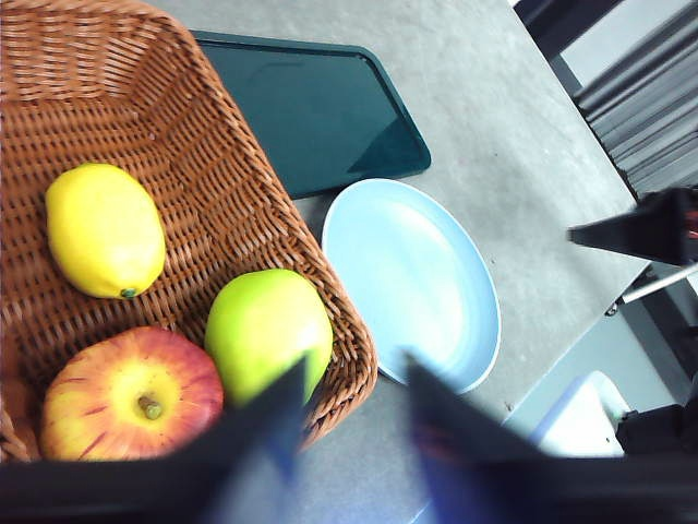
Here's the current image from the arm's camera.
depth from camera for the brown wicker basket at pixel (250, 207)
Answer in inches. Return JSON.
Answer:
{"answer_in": 12.9}
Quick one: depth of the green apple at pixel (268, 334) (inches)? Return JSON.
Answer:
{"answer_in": 9.9}
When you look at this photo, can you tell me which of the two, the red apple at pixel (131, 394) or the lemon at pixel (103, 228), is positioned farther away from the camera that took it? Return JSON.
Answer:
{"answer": "lemon"}
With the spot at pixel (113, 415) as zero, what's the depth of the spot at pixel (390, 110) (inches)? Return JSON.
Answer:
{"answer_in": 13.8}
